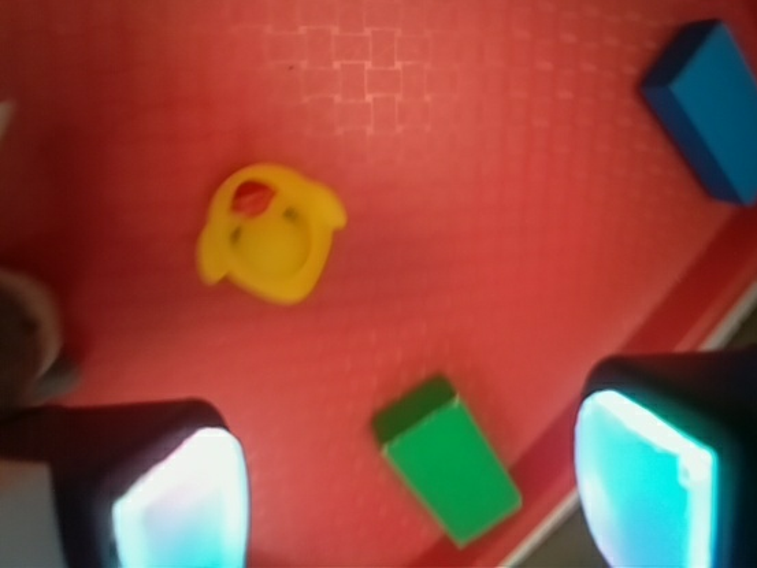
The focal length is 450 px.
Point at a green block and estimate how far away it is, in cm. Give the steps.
Position in the image: (451, 460)
Endpoints: (408, 488), (485, 437)
Apparent span = √((485 − 408)² + (488 − 437)²) = 92 px
Physical span ≈ 3.0 cm
Depth = focal length × physical span ÷ apparent span = 450 × 3.0 ÷ 92 = 14.7 cm
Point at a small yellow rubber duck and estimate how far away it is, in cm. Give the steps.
Position in the image: (270, 236)
Endpoints: (208, 212), (329, 254)
Apparent span = √((329 − 208)² + (254 − 212)²) = 128 px
Physical span ≈ 2.8 cm
Depth = focal length × physical span ÷ apparent span = 450 × 2.8 ÷ 128 = 9.8 cm
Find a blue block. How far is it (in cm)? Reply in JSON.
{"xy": [715, 112], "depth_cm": 13.9}
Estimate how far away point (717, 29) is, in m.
0.130
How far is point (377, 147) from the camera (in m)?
0.123
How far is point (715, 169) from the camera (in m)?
0.149
